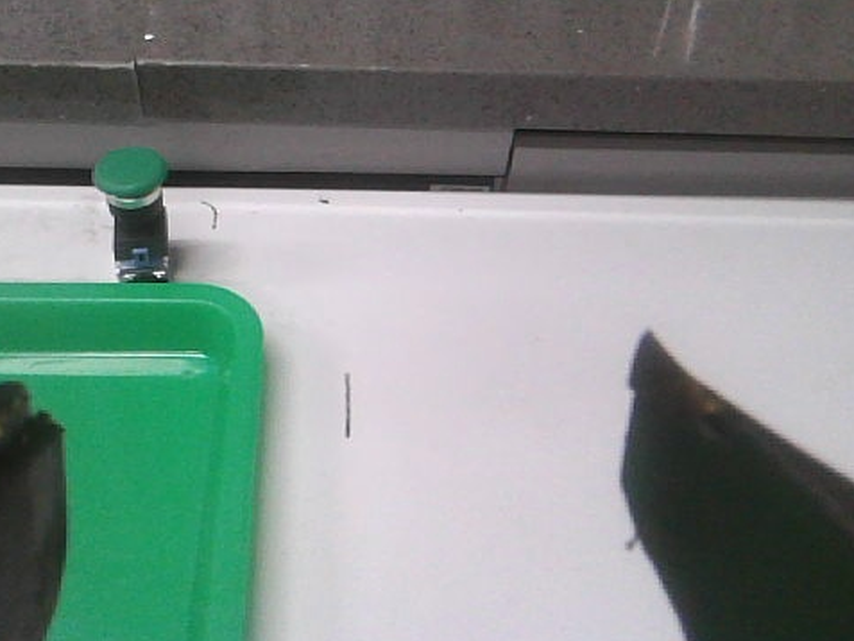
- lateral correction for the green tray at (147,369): 9 cm left.
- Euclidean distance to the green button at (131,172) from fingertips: 36 cm.
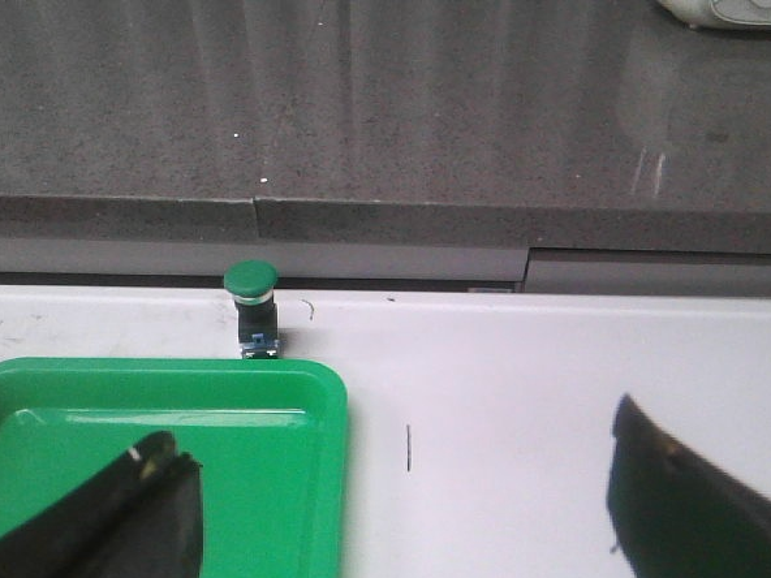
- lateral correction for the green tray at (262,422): 9 cm left.
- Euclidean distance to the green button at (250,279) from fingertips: 36 cm.
